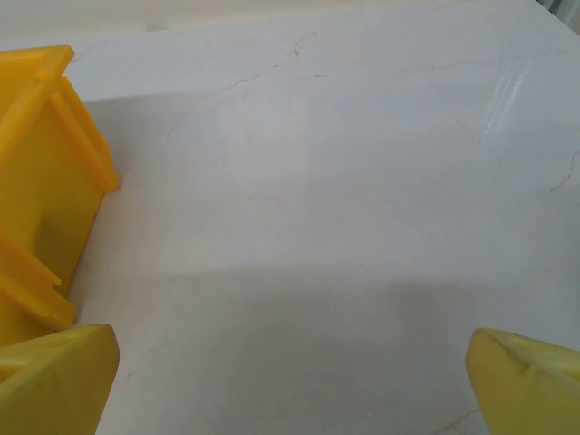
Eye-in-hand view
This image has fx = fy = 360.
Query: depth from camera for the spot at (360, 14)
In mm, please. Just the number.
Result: 359
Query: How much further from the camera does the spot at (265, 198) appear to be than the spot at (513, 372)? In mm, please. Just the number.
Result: 135
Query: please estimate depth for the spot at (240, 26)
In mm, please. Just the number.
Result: 362
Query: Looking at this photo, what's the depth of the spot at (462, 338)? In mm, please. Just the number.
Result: 152
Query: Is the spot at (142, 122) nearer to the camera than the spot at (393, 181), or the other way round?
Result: spot at (393, 181)
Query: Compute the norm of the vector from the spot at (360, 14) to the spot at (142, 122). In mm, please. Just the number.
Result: 244
